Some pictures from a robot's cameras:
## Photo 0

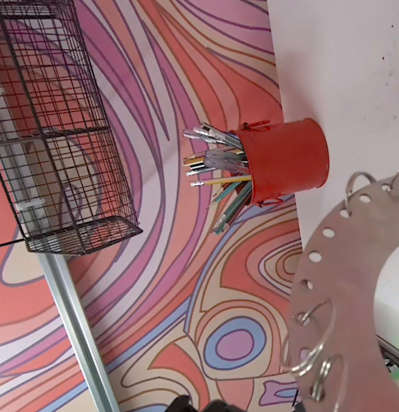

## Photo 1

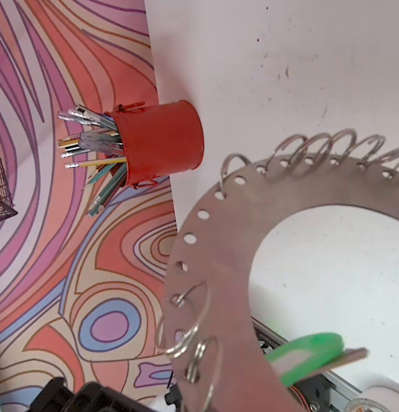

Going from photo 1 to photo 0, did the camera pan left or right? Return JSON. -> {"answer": "left"}
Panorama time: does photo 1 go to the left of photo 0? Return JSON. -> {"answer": "no"}
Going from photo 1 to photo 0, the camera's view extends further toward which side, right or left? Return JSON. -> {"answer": "left"}
